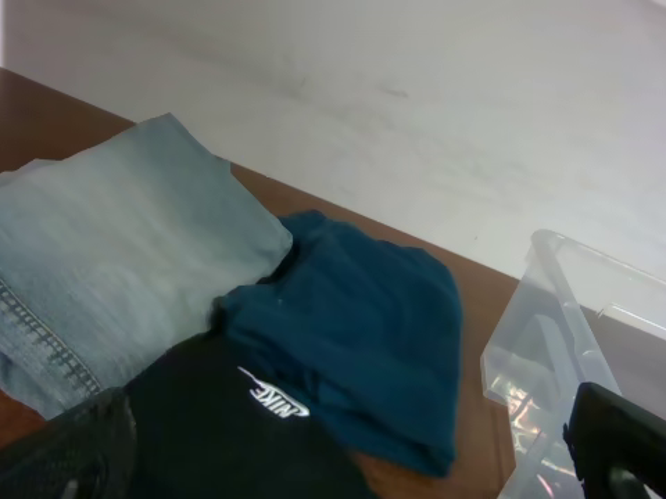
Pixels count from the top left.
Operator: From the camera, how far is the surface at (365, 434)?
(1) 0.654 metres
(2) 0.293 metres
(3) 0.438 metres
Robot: (2)
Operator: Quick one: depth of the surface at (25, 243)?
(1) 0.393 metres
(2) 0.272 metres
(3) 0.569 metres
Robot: (2)
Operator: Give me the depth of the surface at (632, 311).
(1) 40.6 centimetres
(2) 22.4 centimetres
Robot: (1)
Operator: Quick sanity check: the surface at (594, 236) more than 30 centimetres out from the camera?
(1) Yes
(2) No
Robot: (1)
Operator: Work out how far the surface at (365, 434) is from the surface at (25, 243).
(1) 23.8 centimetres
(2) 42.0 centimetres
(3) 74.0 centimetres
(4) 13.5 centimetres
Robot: (1)
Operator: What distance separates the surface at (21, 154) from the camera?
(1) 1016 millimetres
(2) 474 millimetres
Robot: (2)
